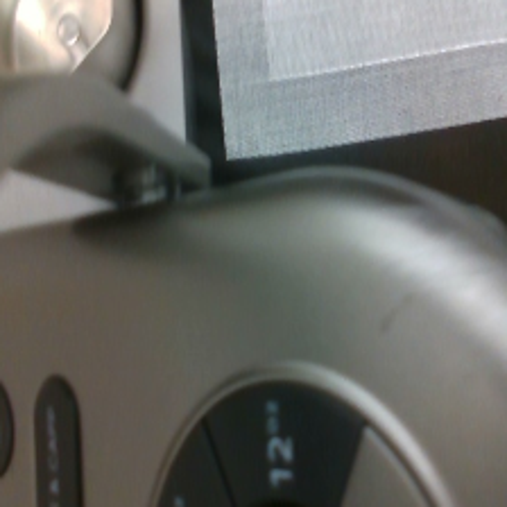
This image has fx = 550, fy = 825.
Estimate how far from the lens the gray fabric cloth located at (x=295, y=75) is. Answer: 45.4 cm.
